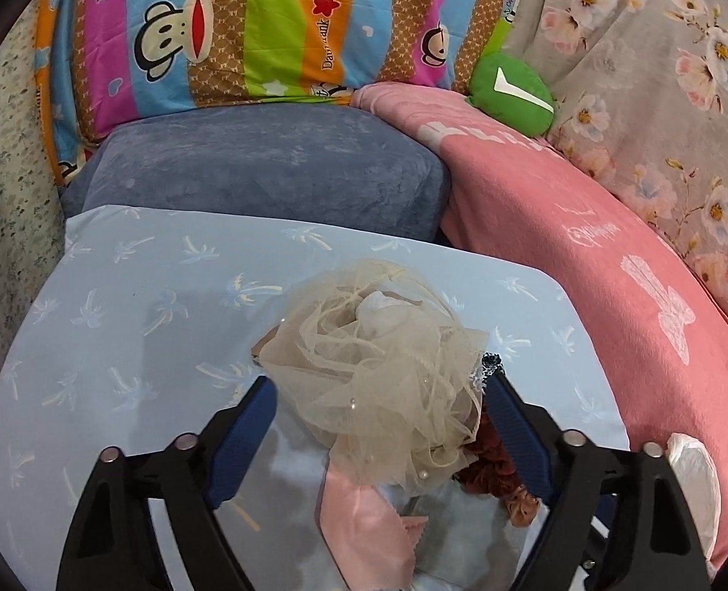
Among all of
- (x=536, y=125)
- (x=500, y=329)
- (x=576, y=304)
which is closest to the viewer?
(x=500, y=329)

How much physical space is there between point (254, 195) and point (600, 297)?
543 millimetres

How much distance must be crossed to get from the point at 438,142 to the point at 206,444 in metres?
0.67

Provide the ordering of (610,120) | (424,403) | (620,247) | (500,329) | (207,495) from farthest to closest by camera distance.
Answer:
(610,120) > (620,247) > (500,329) > (424,403) > (207,495)

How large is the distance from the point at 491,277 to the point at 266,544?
346 mm

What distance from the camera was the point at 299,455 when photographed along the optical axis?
17.6 centimetres

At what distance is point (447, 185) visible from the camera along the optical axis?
621 millimetres

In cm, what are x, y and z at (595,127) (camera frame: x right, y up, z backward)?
(78.6, 58.4, -70.8)

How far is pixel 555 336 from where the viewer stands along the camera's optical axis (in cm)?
29.9

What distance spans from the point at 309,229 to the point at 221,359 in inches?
6.96

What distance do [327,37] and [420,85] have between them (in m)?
0.37

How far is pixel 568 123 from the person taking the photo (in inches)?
31.29

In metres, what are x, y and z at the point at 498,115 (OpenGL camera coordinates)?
(0.469, 0.646, -0.878)

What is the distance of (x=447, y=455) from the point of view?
16.4 cm

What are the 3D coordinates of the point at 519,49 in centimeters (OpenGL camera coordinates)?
(58.0, 95.1, -77.1)

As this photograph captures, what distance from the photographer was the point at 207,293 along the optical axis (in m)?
0.25

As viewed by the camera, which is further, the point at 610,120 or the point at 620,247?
the point at 610,120

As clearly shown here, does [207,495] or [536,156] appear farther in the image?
[536,156]

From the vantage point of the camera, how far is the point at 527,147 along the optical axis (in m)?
0.71

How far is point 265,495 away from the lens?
15.3 centimetres

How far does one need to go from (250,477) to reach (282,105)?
81.0 cm

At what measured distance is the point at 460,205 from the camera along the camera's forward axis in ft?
1.97

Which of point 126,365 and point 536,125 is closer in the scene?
point 126,365
